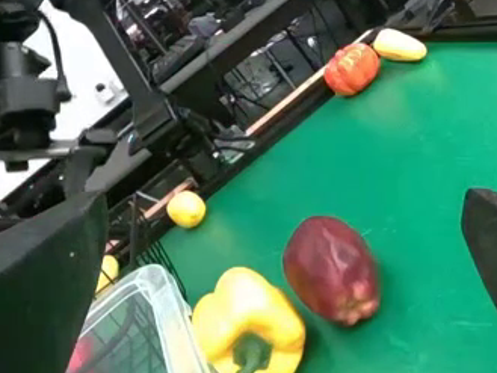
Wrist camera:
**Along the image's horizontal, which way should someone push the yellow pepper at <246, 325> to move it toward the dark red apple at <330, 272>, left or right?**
Right.

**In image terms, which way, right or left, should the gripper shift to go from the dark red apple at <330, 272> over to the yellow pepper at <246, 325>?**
Left.

